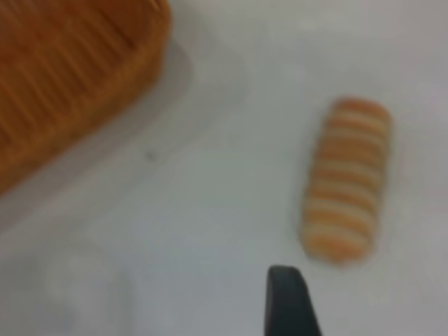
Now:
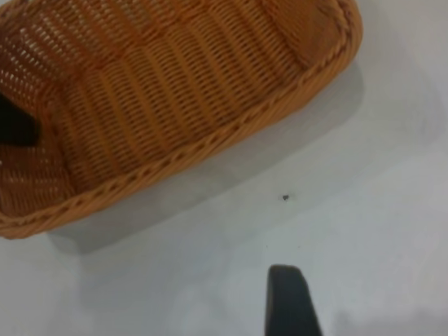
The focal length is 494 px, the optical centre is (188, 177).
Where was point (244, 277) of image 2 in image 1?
[124, 226]
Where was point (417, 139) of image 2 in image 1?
[236, 99]
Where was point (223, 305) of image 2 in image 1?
[110, 251]
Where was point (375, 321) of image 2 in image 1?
[226, 233]
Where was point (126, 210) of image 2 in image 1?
[17, 196]
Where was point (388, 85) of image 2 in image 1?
[210, 65]
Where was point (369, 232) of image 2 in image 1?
[212, 171]
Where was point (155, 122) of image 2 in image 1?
[32, 119]
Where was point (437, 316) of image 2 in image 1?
[268, 219]
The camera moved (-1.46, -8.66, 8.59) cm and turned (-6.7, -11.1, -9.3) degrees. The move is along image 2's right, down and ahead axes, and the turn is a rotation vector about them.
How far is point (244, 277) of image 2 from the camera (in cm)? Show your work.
Same point in image 1: (124, 226)
Lens distortion: small
Corrected for the turn = (124, 226) rotated by (6.7, 11.1, 9.3) degrees = (218, 165)
Shift in y = 165 - 277 = -112 px
Pixels from centre = 165 - 177 = -12 px
Depth = (focal length * move down - pixels from centre * move ahead) / shift = (494 * (-8.66) - (-12) * 8.59) / (-112) = (-4278.04 - (-103.08)) / (-112) = -4174.96 / (-112) = 37.3 cm
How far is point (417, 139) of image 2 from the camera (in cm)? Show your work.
Same point in image 1: (236, 99)
Lens distortion: small
Corrected for the turn = (236, 99) rotated by (6.7, 11.1, 9.3) degrees = (356, 51)
Shift in y = 51 - 139 = -88 px
Pixels from centre = 51 - 177 = -126 px
Depth = (focal length * move down - pixels from centre * move ahead) / shift = (494 * (-8.66) - (-126) * 8.59) / (-88) = (-4278.04 - (-1082.34)) / (-88) = -3195.7 / (-88) = 36.3 cm
